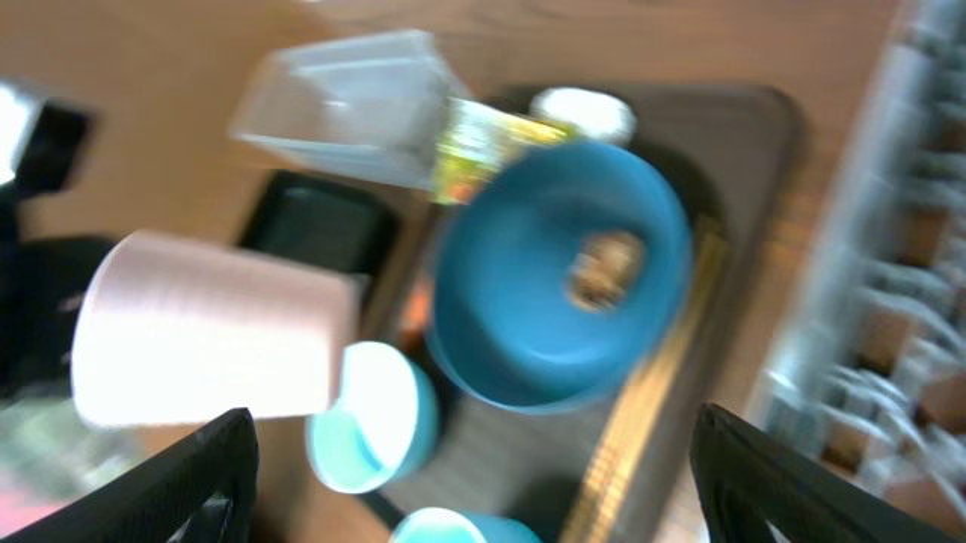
Query: Test item: indicate whether the cup near [370, 438] is located left or right of the gripper.
Result: Left
Query: What forward distance along the tool axis separates the fingertips from the cup near [370, 438]? No need to be exact.
Result: About 263 mm
